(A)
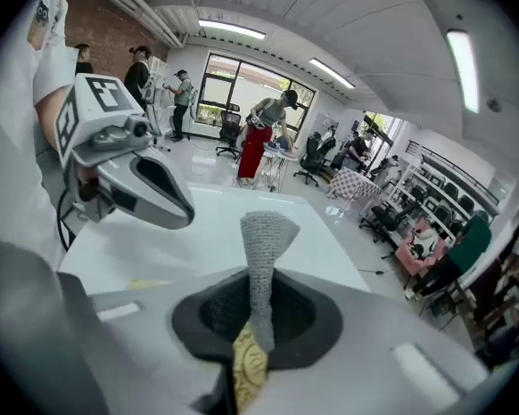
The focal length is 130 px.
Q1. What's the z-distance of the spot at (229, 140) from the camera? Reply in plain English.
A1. 2.8 metres, roughly.

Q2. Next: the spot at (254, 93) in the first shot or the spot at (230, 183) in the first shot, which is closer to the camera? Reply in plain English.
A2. The spot at (230, 183) in the first shot is nearer.

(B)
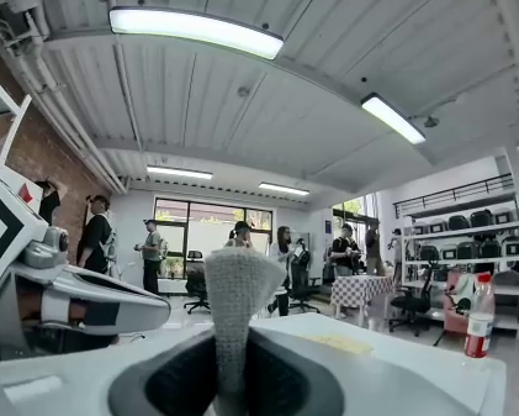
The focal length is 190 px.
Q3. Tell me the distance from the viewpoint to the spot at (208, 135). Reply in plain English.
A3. 2.8 metres from the camera.

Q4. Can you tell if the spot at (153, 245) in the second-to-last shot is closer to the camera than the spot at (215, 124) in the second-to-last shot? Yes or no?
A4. Yes.

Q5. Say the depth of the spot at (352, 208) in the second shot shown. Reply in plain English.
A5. 6.3 metres, roughly.

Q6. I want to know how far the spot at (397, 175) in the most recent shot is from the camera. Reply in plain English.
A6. 3.6 metres or so.

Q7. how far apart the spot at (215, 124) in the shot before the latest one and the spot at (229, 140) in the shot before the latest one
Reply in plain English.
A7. Around 1.5 metres, point to point.

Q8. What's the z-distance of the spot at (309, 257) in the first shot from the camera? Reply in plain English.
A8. 0.3 metres.

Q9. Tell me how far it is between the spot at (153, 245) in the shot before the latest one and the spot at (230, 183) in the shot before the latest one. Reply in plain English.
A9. Around 2.0 metres.

